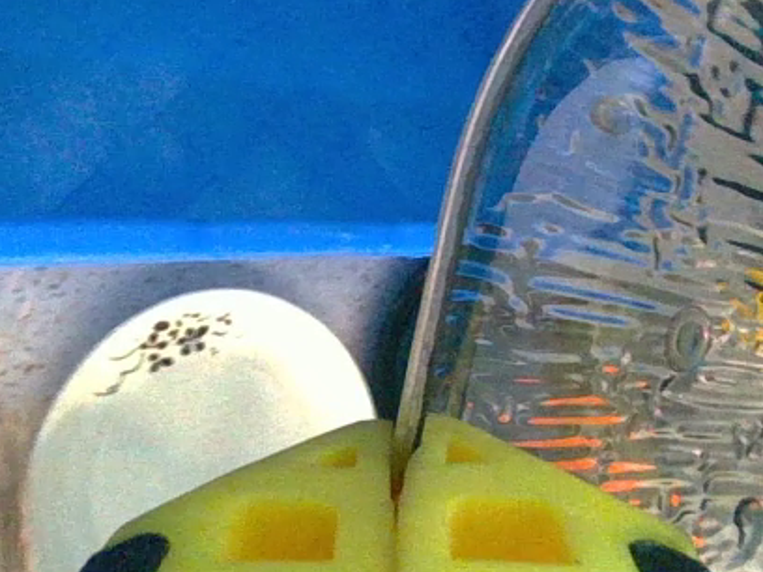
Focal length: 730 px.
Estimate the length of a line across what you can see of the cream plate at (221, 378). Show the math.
Physical size ≈ 13.3 cm
Opposite edges: (25, 501), (323, 325)
Size in the image = sqrt((323 - 25)^2 + (501 - 325)^2) = 346 px
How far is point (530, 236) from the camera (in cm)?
13.7
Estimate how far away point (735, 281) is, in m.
0.167
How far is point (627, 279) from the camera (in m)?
0.150
